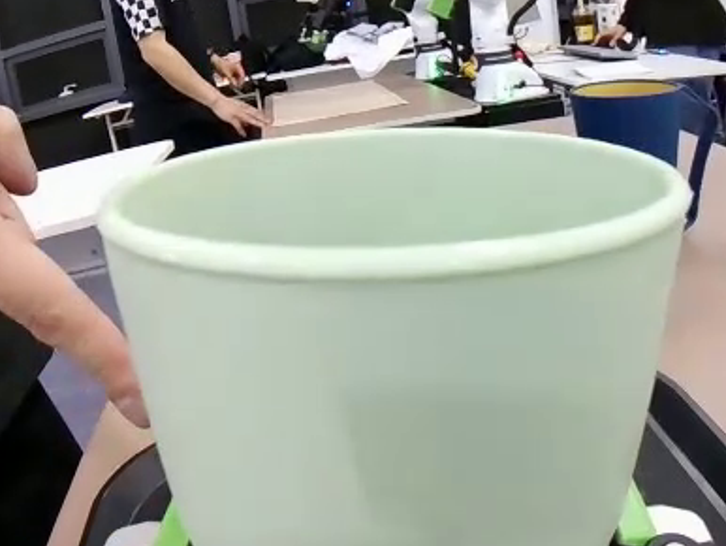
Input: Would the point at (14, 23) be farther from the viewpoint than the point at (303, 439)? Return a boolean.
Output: true
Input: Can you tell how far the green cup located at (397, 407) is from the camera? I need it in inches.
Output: It's roughly 2.7 in from the lens.
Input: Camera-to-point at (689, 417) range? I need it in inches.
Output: 10.4 in.
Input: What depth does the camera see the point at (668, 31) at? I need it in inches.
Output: I'd say 91.7 in.
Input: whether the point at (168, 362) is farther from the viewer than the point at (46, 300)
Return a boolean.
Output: false
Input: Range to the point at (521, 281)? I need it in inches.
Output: 2.5 in or so.
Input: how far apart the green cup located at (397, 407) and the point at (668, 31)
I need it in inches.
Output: I'd say 106.8 in.
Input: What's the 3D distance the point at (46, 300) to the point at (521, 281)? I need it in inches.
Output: I get 6.8 in.
